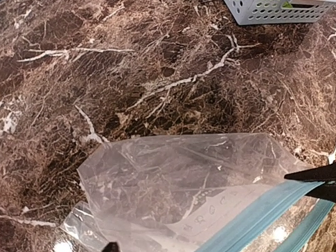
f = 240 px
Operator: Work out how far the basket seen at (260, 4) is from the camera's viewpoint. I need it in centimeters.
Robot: 29.5 centimeters
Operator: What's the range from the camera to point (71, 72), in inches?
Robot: 11.4 inches
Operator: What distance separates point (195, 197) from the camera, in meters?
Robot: 0.252 meters
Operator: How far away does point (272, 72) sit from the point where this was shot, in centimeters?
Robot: 32.4 centimeters
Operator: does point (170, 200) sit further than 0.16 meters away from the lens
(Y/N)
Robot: Y
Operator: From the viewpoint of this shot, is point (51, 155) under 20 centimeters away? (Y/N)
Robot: N
